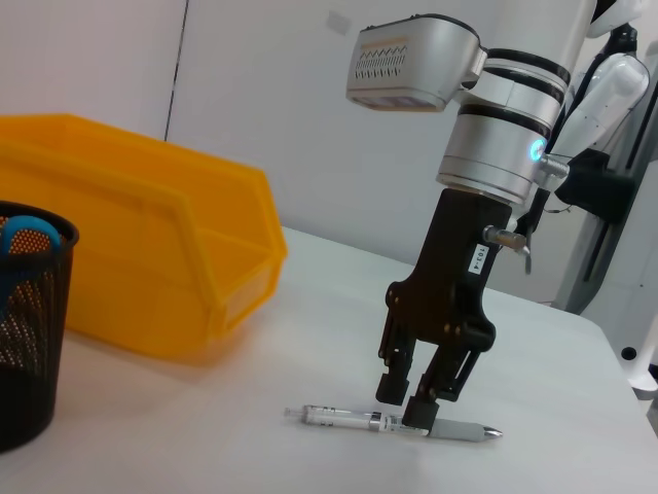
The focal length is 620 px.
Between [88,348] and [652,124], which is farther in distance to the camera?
[652,124]

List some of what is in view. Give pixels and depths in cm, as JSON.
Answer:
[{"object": "pen", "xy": [396, 422], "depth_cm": 41.0}]

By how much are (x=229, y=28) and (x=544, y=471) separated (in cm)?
61.9

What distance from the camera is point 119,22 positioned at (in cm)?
66.9

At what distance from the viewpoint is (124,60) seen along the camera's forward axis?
699mm

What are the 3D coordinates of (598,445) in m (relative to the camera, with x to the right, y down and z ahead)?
(0.200, 0.142, 0.459)

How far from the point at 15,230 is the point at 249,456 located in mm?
173

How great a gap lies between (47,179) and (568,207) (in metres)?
2.048

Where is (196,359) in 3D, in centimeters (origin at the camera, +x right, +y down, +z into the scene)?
(-8.7, 7.6, 43.5)

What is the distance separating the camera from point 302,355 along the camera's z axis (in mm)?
478

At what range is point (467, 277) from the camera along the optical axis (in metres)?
0.354

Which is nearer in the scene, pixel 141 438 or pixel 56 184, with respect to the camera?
pixel 141 438

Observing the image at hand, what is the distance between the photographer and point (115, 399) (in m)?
0.368

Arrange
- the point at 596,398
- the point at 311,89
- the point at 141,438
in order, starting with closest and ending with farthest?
the point at 141,438, the point at 596,398, the point at 311,89

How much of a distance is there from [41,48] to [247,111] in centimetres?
28.3

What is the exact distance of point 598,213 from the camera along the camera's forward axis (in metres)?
1.888

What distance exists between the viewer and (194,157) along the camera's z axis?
0.505 metres

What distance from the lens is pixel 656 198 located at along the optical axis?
180.7 cm
